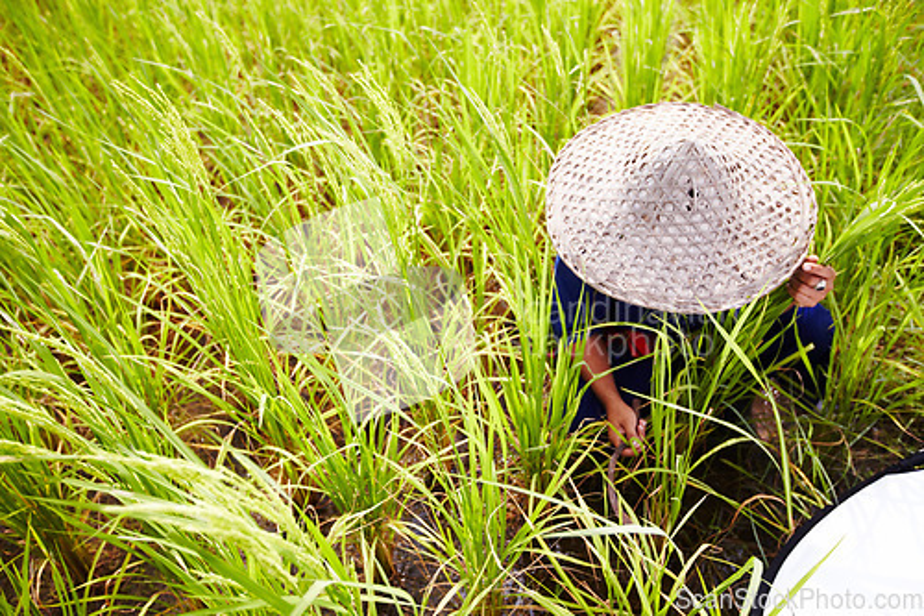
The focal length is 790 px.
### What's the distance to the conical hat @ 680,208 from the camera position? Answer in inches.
50.7 in.

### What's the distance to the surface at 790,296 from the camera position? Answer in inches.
58.4 in.

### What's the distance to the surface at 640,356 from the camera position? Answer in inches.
62.3 in.

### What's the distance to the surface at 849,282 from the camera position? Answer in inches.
63.9 in.

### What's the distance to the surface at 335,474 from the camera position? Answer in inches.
53.9 in.

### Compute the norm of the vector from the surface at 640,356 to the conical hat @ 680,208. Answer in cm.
39.2 cm.

